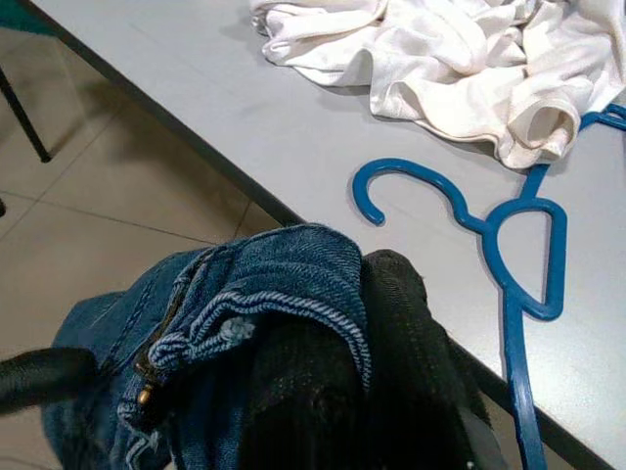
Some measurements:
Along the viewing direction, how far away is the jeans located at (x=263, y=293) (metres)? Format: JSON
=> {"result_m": 0.061}
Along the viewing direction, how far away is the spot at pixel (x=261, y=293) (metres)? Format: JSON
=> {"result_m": 0.061}
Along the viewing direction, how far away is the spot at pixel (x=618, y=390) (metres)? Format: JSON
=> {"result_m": 0.159}
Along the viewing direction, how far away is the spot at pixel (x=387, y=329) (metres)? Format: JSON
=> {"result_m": 0.063}
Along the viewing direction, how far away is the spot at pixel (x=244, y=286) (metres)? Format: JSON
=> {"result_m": 0.065}
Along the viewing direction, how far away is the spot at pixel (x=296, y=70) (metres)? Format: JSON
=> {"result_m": 0.278}
